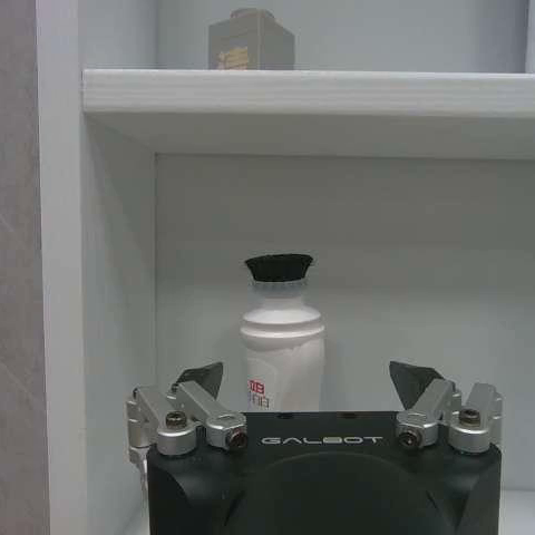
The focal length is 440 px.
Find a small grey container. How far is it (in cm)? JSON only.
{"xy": [251, 46], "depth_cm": 20.9}
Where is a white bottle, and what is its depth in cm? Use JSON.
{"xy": [281, 351], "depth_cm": 19.5}
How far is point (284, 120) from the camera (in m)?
0.188
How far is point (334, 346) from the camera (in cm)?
27.9
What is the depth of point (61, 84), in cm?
17.5
